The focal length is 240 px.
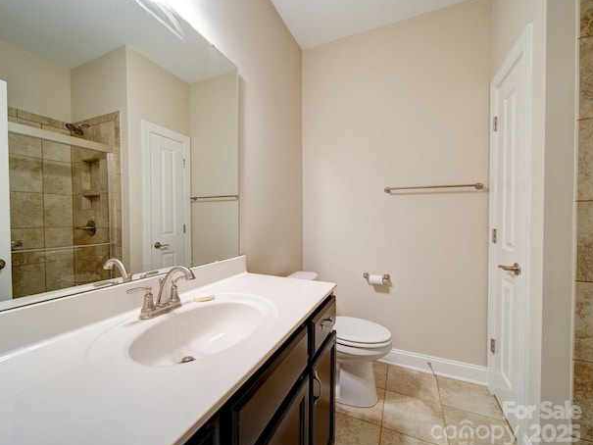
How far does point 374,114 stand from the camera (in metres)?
1.91

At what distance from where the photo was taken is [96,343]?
1.95ft

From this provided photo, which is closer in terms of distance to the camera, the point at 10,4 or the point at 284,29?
the point at 10,4

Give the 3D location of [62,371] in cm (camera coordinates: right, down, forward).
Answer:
(-49, 31, 48)

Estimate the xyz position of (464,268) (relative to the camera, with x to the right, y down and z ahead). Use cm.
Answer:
(116, 32, 171)

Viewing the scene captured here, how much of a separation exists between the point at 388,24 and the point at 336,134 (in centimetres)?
87

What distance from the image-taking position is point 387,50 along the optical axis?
1866 mm

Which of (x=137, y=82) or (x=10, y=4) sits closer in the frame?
(x=10, y=4)

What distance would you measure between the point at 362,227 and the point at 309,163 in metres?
0.73

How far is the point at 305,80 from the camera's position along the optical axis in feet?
7.04

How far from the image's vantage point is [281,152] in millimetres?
1814

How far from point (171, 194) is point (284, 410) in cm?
87

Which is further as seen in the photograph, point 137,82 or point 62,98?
point 137,82

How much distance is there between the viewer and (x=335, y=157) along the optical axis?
2.05 m

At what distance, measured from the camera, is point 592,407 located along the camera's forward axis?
0.98m

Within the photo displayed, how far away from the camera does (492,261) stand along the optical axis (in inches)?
62.6

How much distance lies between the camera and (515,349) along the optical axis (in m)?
1.27

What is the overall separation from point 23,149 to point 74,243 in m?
0.27

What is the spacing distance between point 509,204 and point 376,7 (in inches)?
61.7

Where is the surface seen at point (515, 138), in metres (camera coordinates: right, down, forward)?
(1.14, -0.44, 1.30)

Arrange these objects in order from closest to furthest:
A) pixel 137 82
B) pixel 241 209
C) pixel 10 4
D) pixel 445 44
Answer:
pixel 10 4 < pixel 137 82 < pixel 241 209 < pixel 445 44

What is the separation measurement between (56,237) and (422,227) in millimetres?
1965

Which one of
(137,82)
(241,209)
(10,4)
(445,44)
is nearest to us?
(10,4)
